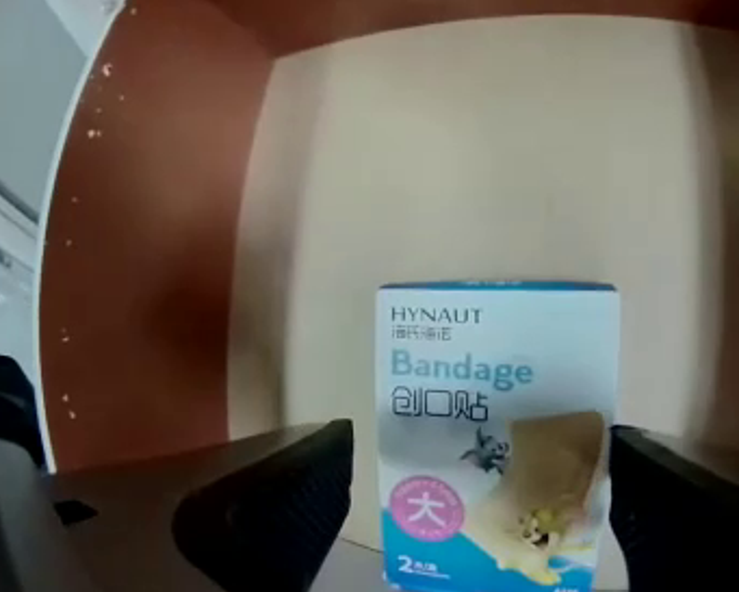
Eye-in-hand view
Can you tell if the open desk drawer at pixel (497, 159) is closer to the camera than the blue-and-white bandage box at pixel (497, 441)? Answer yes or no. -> No
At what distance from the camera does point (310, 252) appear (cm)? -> 16.1 centimeters
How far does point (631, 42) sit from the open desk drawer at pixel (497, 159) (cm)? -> 8.6 centimeters
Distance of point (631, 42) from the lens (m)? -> 0.084 meters
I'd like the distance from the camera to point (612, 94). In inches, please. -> 3.6 inches
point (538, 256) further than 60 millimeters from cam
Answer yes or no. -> Yes
